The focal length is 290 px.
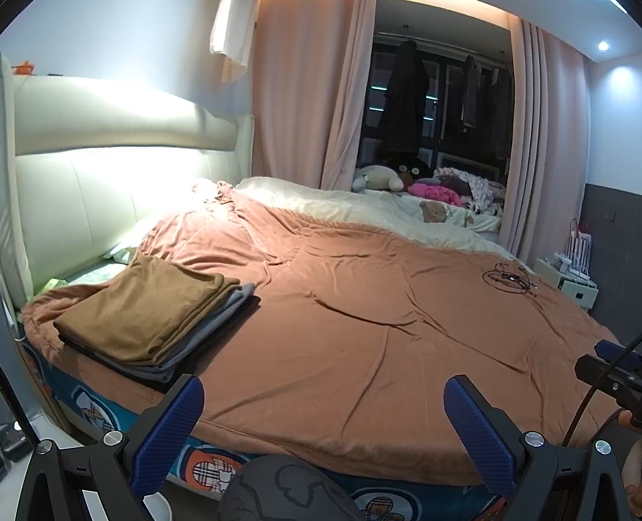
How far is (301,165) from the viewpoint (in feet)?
6.145

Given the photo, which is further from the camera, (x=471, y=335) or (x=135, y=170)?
(x=135, y=170)

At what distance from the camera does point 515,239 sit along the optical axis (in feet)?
5.555

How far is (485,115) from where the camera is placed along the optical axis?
75.82 inches

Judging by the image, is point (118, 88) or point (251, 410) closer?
point (251, 410)

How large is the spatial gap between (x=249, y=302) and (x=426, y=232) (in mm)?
1056

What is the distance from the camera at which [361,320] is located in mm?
625

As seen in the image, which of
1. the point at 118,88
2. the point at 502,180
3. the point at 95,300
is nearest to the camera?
the point at 95,300

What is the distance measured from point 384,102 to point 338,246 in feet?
5.219

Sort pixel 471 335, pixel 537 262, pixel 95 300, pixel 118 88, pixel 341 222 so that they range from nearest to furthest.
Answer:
pixel 95 300, pixel 471 335, pixel 118 88, pixel 341 222, pixel 537 262

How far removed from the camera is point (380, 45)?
2125 millimetres

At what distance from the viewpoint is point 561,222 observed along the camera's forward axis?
1557 mm

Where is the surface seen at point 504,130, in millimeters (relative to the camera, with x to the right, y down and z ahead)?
(1446, -1082, 1797)

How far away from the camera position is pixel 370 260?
1054 mm

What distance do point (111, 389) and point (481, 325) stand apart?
792 millimetres

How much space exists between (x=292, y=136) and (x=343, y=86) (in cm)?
48.6

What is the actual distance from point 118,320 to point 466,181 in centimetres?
219.3

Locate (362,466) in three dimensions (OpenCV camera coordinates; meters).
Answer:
(0.051, 0.248, 0.284)

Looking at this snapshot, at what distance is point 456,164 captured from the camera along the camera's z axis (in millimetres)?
2498

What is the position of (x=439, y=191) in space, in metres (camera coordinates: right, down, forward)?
(0.859, -0.524, 1.960)

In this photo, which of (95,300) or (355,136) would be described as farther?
(355,136)

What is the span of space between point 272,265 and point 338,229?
47.7cm

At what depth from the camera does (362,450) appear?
11.45 inches
